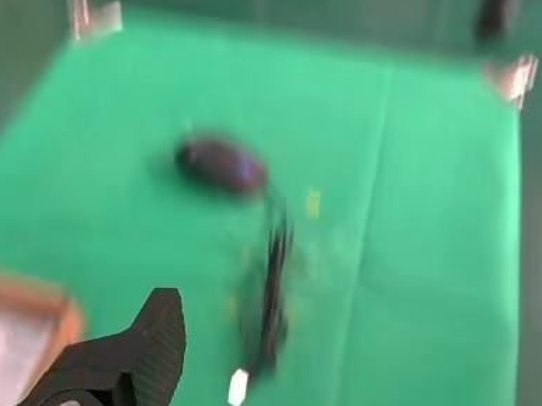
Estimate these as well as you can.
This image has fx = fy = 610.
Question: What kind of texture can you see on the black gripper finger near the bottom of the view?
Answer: The black gripper finger has a ridged texture.

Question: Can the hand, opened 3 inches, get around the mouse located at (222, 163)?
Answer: yes

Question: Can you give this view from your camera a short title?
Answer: Blurry mouse and cable on green

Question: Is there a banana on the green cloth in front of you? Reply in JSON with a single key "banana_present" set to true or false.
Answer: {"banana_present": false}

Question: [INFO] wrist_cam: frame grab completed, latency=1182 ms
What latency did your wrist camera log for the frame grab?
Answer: 1182 ms

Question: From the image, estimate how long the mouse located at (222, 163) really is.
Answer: Approximately 3.9 inches.

